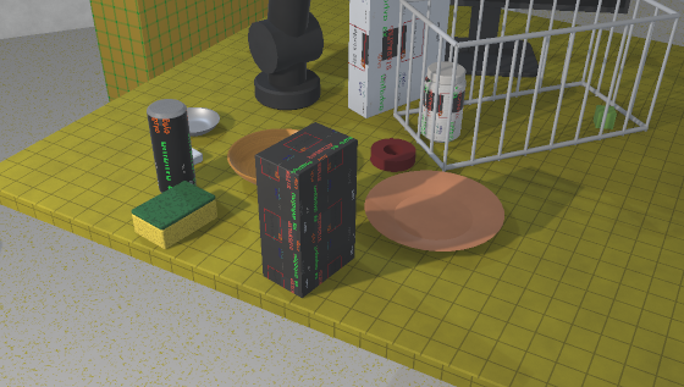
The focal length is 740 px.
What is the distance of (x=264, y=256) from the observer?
91.7 centimetres

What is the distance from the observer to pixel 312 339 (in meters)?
2.145

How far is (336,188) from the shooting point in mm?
873

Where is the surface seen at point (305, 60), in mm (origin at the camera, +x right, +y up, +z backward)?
(-62, 230, -1298)

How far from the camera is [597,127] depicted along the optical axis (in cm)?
127.2

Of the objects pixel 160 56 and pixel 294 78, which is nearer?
pixel 294 78

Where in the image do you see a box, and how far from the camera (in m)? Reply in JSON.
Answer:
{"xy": [376, 5], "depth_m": 1.185}

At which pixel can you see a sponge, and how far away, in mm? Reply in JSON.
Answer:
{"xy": [174, 214], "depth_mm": 984}

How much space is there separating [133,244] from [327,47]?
2.306ft

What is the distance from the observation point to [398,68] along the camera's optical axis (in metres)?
1.242

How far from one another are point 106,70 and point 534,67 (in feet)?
4.201

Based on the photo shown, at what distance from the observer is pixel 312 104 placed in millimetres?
1323

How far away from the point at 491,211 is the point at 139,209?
479mm

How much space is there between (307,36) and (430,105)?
24.9cm

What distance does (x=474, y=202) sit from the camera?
1.065 metres

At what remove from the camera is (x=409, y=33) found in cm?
126.1

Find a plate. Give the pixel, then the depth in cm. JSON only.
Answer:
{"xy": [434, 210], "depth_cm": 105.5}

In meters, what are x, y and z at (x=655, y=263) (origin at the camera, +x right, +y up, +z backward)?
(0.418, -0.093, -0.966)
